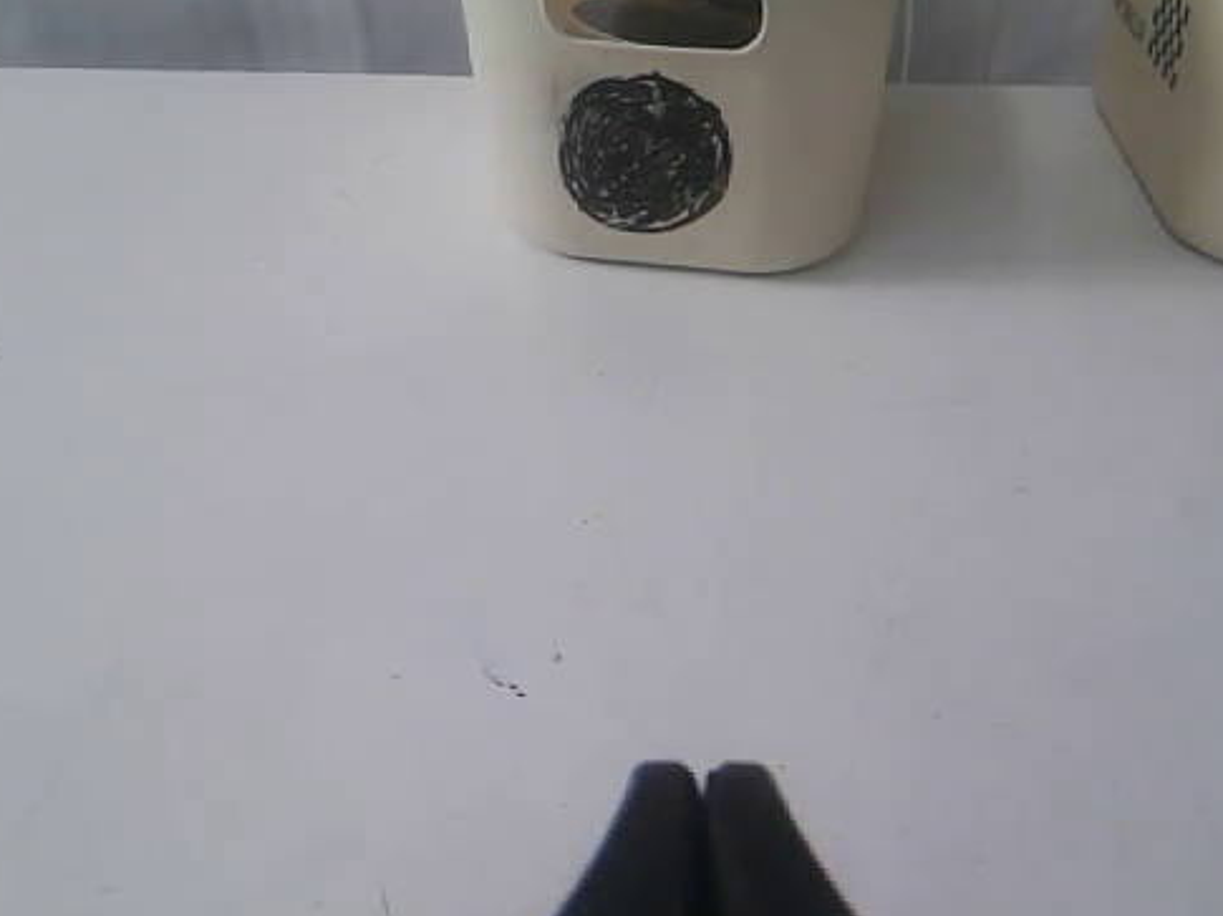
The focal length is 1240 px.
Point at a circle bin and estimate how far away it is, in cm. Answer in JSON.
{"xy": [684, 122], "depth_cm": 45.3}
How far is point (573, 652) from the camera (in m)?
0.338
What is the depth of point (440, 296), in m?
0.492
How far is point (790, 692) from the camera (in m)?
0.328
